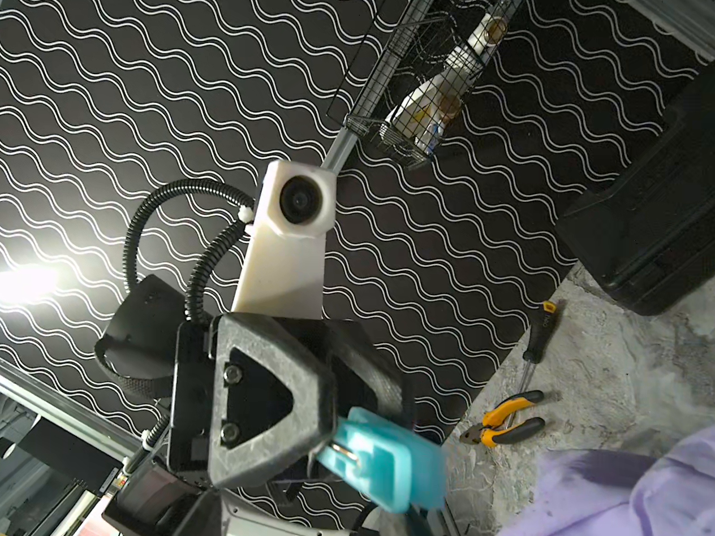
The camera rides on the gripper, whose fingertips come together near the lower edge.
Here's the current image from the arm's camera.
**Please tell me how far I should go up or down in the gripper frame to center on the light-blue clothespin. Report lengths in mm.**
Just 17 mm up.

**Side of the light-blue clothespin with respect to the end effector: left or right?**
Right, no doubt.

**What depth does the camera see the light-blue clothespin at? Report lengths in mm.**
That's 88 mm.

